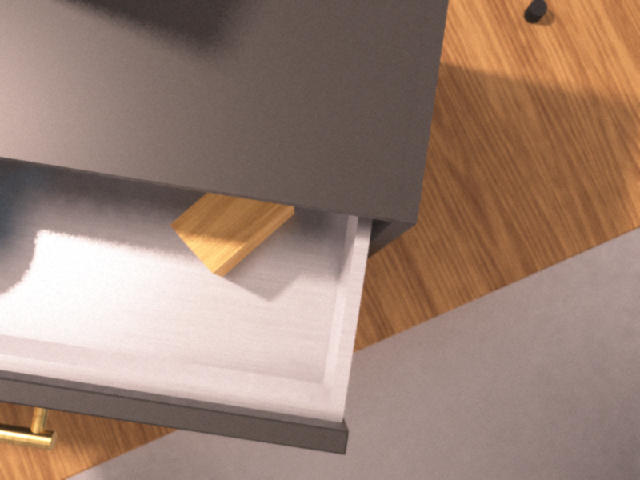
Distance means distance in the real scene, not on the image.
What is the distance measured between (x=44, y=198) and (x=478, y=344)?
3.096ft

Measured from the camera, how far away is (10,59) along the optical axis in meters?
0.367

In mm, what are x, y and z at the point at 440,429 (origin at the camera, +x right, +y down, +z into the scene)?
(211, 332, 1284)

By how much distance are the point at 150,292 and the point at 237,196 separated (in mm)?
166

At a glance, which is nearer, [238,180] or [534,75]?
[238,180]

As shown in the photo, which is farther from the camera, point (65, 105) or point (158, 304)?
point (158, 304)

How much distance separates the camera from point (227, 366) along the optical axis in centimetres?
50.4

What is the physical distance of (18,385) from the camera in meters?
0.365

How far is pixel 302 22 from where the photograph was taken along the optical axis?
0.373m

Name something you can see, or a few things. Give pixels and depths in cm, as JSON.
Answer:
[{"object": "cap", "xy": [535, 11], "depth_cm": 68.9}]

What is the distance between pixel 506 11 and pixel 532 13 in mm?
28

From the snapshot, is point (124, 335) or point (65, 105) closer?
point (65, 105)

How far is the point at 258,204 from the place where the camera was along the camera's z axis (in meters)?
0.457

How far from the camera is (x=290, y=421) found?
1.215ft

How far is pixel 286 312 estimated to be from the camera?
1.668 ft

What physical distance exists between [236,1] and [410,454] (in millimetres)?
1051

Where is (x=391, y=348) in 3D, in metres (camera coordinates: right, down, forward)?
(0.127, 0.192, 1.294)

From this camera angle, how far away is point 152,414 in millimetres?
366
